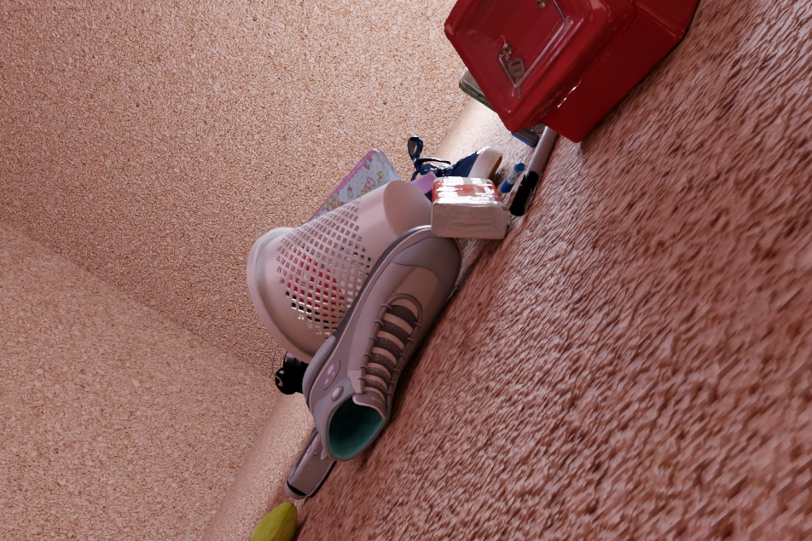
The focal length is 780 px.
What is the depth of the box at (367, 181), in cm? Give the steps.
Edge pixels: (313, 214), (431, 187)
True size across the view ≈ 16.9 cm
Apparent size = √((431 − 313)² + (214 − 187)²) = 121 px
Distance = focal length × true size / apparent size = 780 × 16.9 / 121 = 108.9 cm
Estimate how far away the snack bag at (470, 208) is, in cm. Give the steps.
Edge pixels: (431, 214), (510, 214)
True size across the view ≈ 8.7 cm
Apparent size = 510 − 431 = 79 px
Distance = focal length × true size / apparent size = 780 × 8.7 / 79 = 85.9 cm
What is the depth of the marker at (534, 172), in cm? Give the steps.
Edge pixels: (552, 129), (512, 215)
True size across the view ≈ 9.4 cm
Apparent size = √((552 − 512)² + (215 − 129)²) = 95 px
Distance = focal length × true size / apparent size = 780 × 9.4 / 95 = 77.2 cm
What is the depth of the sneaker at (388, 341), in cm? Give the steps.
Edge pixels: (431, 229), (322, 443)
True size across the view ≈ 24.8 cm
Apparent size = √((431 − 322)² + (443 − 229)²) = 240 px
Distance = focal length × true size / apparent size = 780 × 24.8 / 240 = 80.6 cm
